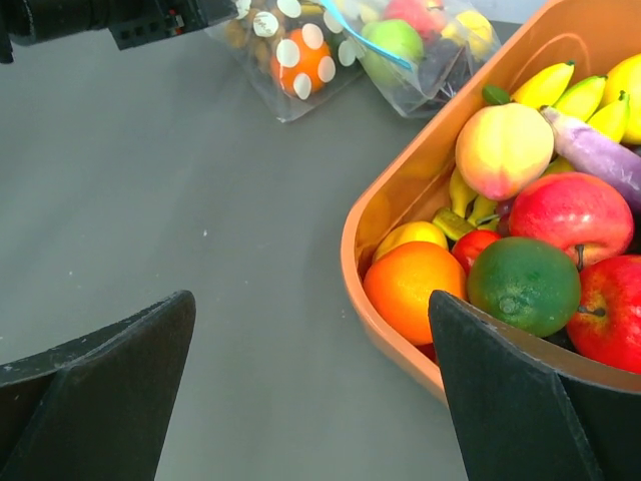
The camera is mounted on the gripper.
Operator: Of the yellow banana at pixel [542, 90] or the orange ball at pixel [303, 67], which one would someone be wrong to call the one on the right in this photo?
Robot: the orange ball
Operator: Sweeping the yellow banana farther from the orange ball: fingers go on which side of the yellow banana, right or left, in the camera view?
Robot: left
